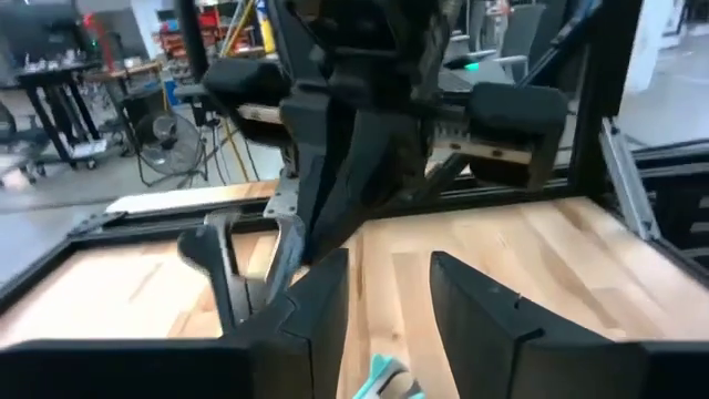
> how far from the teal remover are the gripper tips right now
~19.6 cm
